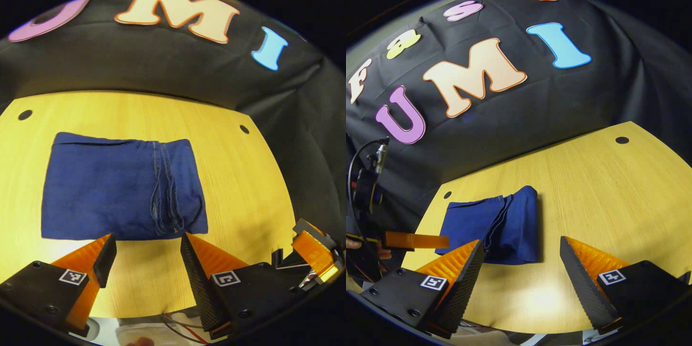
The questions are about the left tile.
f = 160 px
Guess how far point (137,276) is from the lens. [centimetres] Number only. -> 21.0
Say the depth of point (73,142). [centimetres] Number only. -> 28.6
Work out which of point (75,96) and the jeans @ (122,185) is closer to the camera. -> jeans @ (122,185)
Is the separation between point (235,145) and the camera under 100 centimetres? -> yep
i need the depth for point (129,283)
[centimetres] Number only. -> 19.7
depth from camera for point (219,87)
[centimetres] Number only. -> 46.3
